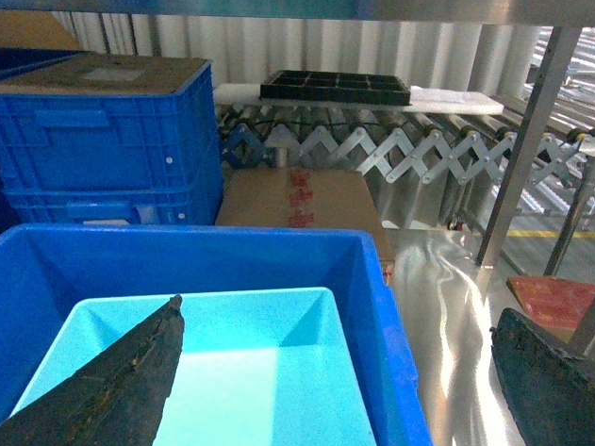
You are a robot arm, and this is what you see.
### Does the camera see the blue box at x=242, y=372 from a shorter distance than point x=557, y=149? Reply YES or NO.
YES

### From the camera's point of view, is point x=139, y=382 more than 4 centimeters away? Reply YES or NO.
YES

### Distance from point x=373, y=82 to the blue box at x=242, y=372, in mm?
Around 1110 millimeters, point to point.

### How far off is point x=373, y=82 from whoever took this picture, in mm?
Approximately 1303 millimeters.

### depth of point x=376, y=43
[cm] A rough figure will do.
157 centimeters.

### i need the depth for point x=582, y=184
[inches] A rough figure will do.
Its depth is about 44 inches.

